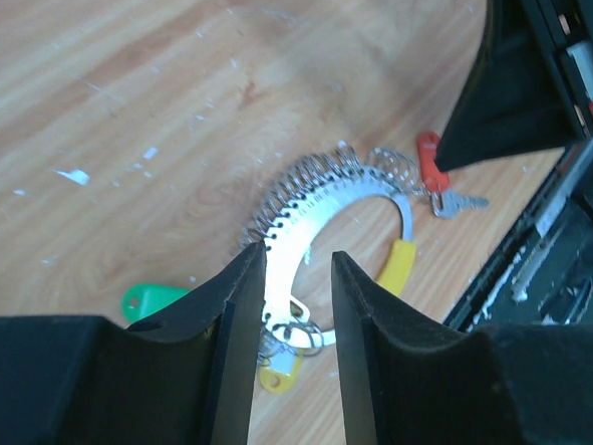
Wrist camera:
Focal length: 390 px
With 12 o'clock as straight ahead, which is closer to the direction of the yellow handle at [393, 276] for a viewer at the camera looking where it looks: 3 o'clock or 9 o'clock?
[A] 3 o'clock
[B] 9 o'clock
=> A
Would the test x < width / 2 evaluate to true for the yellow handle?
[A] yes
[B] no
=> B
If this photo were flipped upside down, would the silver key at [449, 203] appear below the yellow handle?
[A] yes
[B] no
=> A
